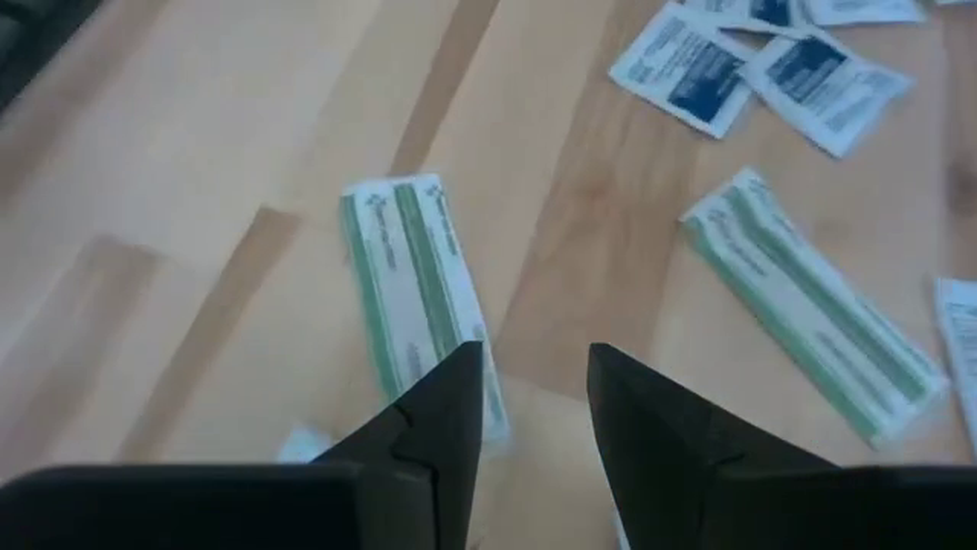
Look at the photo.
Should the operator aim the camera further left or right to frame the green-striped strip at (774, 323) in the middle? right
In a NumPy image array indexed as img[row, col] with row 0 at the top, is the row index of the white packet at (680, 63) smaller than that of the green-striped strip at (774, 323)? yes
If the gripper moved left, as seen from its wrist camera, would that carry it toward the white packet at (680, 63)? no
